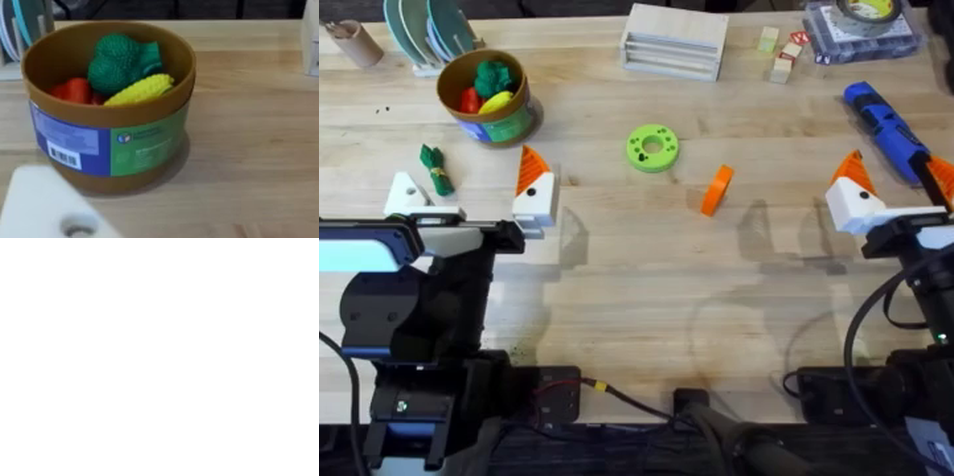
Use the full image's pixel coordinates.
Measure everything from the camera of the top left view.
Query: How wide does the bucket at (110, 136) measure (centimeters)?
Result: 12.0 centimeters
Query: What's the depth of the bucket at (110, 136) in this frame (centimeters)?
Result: 34.8 centimeters
